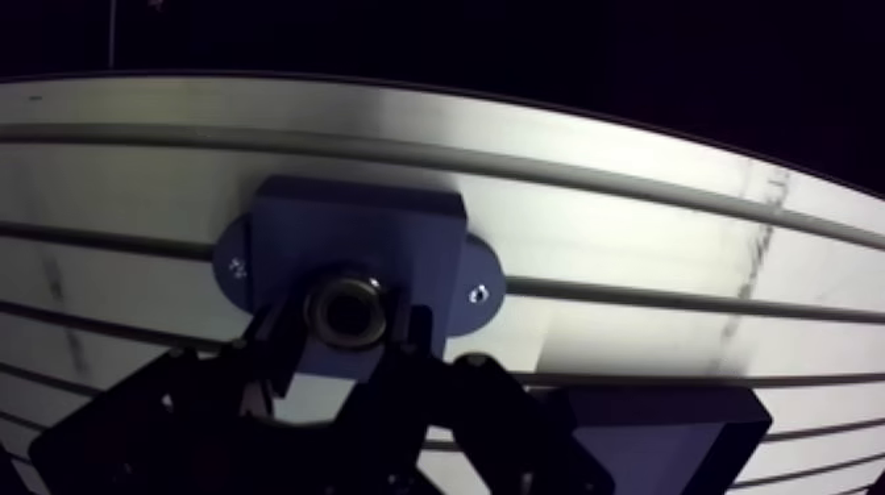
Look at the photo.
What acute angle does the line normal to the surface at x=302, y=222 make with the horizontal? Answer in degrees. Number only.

89

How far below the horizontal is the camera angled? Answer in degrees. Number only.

65

